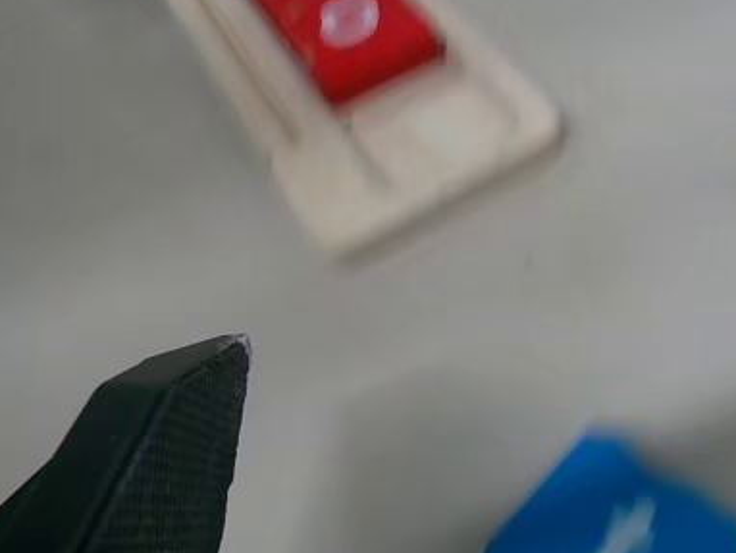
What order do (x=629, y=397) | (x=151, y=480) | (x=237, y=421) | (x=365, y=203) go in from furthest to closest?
1. (x=365, y=203)
2. (x=629, y=397)
3. (x=237, y=421)
4. (x=151, y=480)

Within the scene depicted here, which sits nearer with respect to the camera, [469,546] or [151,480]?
[151,480]

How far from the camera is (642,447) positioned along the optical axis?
0.396 feet

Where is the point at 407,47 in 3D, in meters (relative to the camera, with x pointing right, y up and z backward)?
(0.009, 0.054, -0.177)

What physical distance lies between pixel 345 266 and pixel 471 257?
1.02 inches

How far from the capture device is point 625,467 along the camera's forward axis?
0.11 meters

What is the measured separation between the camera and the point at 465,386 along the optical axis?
0.13m

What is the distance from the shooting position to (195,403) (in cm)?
8.3

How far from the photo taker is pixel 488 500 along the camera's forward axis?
122 mm

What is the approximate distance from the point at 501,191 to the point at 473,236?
0.01m

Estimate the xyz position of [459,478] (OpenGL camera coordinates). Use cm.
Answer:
(1.5, -3.3, -12.5)

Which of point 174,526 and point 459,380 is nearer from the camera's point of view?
point 174,526

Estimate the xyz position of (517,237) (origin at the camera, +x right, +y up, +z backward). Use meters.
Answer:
(0.030, 0.008, -0.151)

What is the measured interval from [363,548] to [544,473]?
0.03 meters

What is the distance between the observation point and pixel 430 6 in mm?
197

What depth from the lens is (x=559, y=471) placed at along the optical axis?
0.385 feet

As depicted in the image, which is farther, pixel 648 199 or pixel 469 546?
pixel 648 199

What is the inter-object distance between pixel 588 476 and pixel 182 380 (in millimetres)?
67

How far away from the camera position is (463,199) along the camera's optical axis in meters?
0.16

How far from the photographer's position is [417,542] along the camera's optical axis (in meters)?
0.12

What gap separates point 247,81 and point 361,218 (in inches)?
2.25

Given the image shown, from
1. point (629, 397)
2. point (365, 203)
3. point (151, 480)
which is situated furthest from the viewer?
point (365, 203)

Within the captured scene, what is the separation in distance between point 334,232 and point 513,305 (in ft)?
0.14
